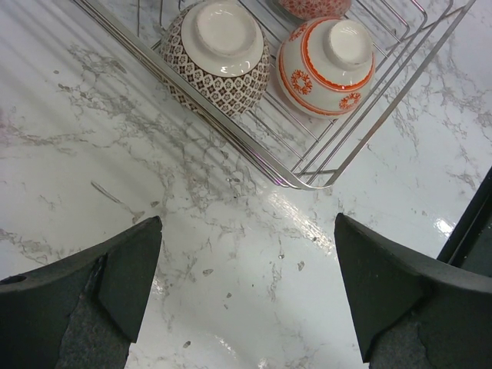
the reddish patterned bowl at <325, 61> measured width: 4.0 inches
distance between the rack at <301, 151> and the brown patterned bowl at <214, 44>: 6.2 inches
camera range to the reddish patterned bowl at <325, 61>: 11.5 inches
